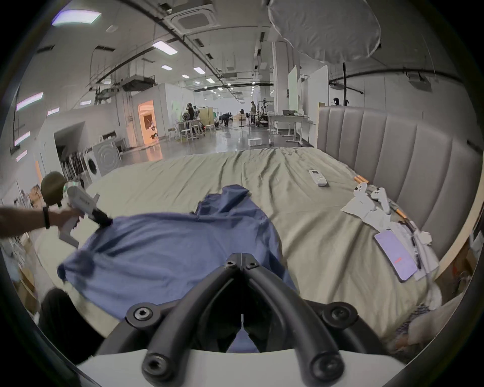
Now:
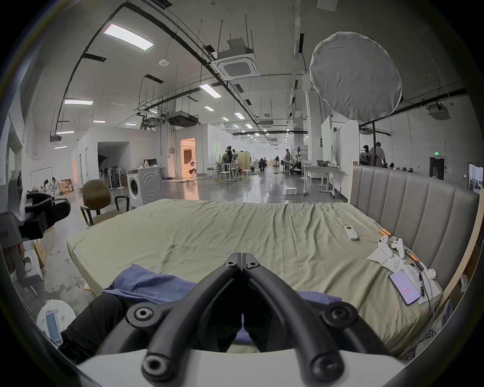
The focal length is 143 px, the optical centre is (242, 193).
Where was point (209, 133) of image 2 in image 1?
[167, 93]
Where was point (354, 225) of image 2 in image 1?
[321, 170]
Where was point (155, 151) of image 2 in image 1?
[112, 123]
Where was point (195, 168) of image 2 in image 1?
[156, 132]
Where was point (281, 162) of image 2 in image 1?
[247, 114]
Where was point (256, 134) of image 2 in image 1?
[219, 88]
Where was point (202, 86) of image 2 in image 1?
[156, 44]
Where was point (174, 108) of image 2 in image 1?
[128, 73]
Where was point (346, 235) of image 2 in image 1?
[311, 181]
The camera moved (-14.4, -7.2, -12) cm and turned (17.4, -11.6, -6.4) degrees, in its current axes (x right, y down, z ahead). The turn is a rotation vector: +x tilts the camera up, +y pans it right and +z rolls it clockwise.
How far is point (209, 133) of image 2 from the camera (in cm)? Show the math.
In image 1: (167, 93)
Lens distortion: too large to triangulate
Depth by eye: about 719.0 cm
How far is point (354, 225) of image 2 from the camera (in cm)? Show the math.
In image 1: (321, 170)
Lens distortion: too large to triangulate
Depth by eye: about 67.4 cm
